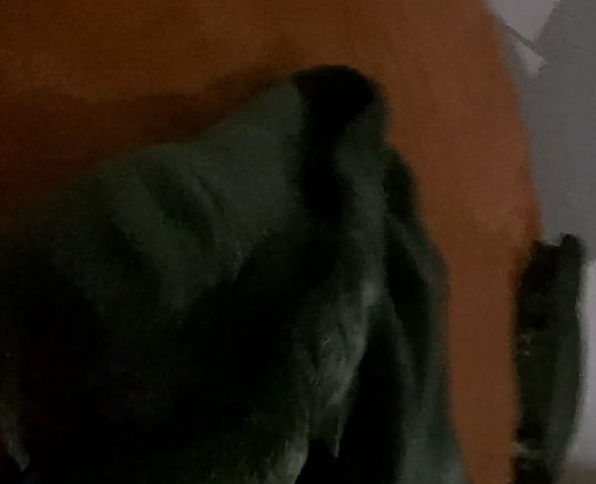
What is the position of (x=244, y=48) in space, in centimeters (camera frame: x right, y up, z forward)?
(-2.2, 9.8, 22.3)

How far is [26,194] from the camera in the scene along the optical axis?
129 mm

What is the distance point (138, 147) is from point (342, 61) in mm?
181

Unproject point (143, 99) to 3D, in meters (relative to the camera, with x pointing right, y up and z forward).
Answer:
(-0.057, 0.057, 0.171)

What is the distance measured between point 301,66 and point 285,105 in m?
0.073

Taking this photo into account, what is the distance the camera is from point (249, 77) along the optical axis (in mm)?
222

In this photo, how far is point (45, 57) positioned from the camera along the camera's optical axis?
138mm

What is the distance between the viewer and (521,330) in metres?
0.728

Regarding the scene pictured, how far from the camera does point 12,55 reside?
12.8 cm

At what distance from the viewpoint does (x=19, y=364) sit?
0.096 meters

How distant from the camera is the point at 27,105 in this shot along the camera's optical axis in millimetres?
132

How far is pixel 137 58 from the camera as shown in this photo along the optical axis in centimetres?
17.0

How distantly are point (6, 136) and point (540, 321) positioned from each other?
2.639 ft

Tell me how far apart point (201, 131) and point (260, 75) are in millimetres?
58

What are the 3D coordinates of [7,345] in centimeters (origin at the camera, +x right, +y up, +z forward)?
(-7.0, -2.4, 9.6)

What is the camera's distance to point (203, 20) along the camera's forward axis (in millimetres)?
202

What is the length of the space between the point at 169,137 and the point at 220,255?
0.237 ft
